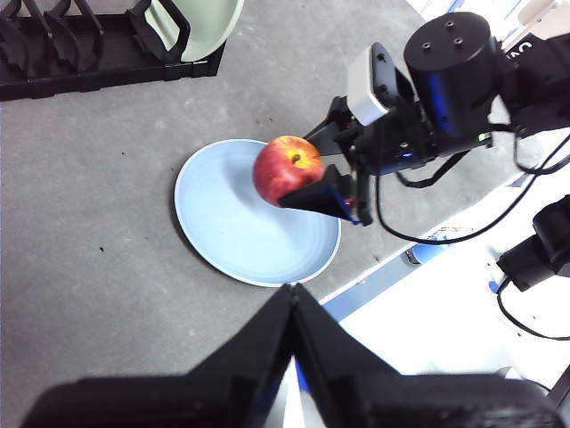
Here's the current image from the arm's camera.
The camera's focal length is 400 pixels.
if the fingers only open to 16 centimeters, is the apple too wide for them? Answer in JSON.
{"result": false}
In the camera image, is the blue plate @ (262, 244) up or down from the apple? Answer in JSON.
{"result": "down"}
